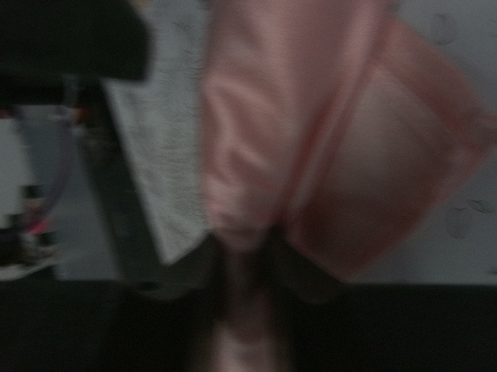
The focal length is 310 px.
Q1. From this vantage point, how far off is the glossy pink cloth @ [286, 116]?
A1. approx. 105 mm

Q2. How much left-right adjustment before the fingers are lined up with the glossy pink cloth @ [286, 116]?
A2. right by 14 mm

